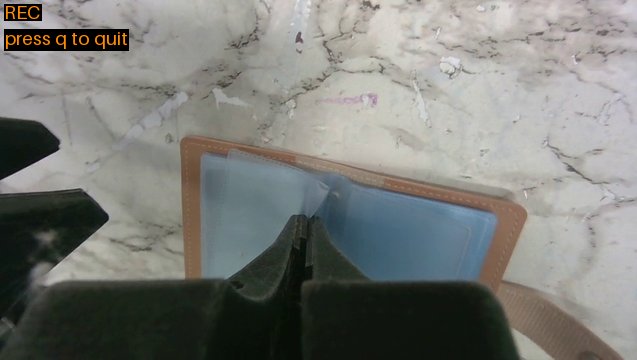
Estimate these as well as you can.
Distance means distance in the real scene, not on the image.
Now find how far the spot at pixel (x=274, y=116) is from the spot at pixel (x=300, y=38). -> 3.5 centimeters
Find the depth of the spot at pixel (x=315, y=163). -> 15.1 centimeters
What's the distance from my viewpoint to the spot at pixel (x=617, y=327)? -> 14.7 centimeters
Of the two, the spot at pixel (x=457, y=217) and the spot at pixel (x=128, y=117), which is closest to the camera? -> the spot at pixel (x=457, y=217)
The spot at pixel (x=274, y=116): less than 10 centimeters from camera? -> no
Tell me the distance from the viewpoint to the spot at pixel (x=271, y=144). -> 15.5 centimeters
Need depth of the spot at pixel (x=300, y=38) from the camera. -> 13.5 centimeters
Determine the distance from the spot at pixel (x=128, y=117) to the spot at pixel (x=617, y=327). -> 25.6 centimeters
